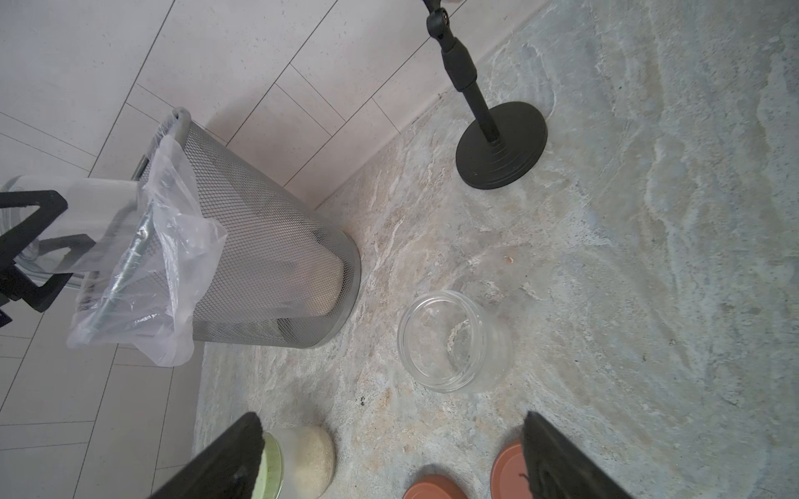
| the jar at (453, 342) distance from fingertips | 10.0 inches. |
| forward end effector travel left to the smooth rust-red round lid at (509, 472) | 3.5 inches. |
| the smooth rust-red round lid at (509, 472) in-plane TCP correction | Right by 4.4 inches and down by 7.3 inches. |
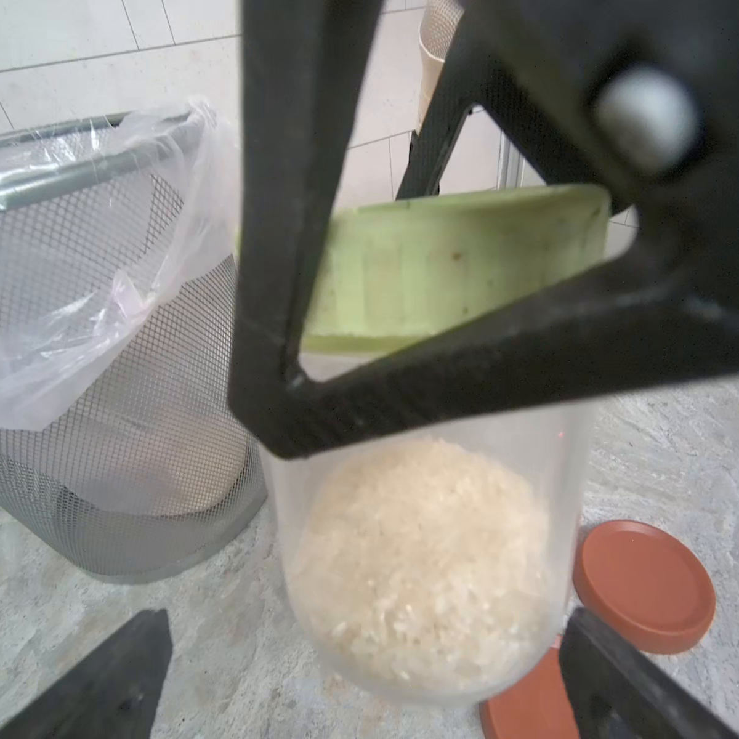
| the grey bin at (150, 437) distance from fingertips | 10.3 inches. |
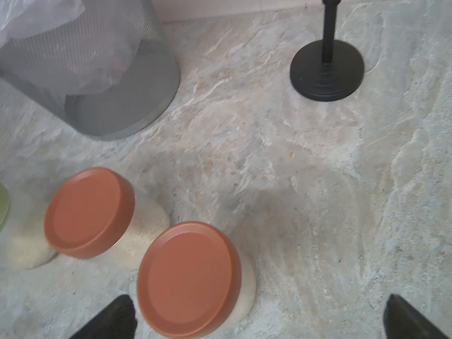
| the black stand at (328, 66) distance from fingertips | 14.5 inches. |
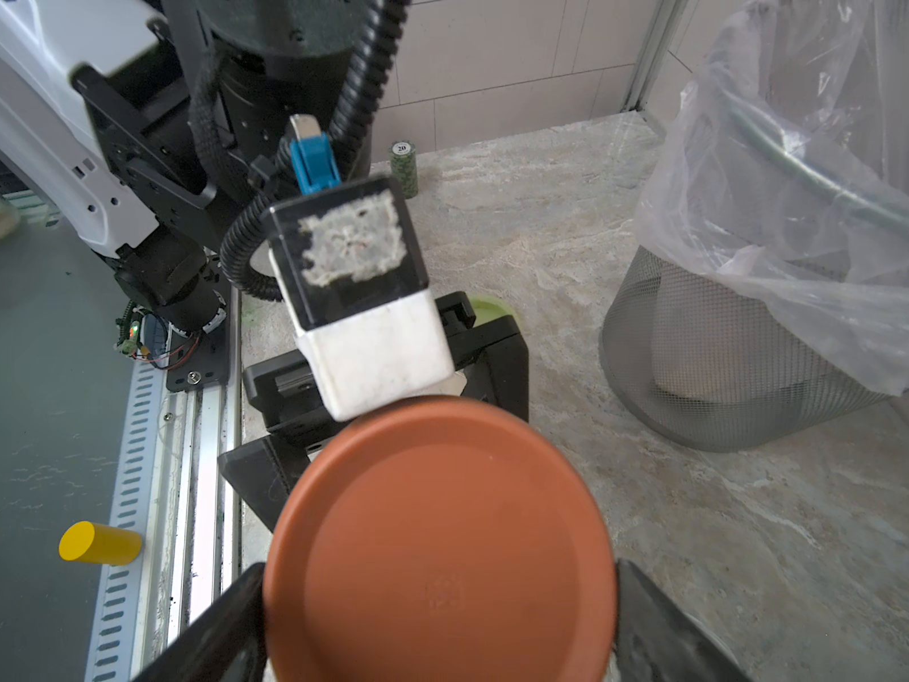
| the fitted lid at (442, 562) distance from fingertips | 0.5 inches. |
